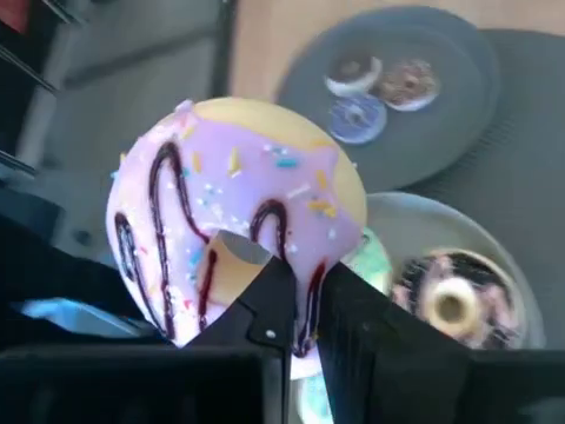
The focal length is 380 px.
A straight line from pixel column 124, row 83 to the pink-iced donut at column 240, row 230 would be 2.072 meters long.
The pink-iced donut at column 240, row 230 lies at roughly 0.101 meters from the camera.
Between pixel column 127, row 225 and pixel column 383, row 183, the lens is nearest to pixel column 127, row 225.
The photo places pixel column 482, row 101 at a depth of 0.314 meters.
When pixel column 124, row 83 and pixel column 472, row 232 are compared by distance to the camera, the closer is pixel column 472, row 232.
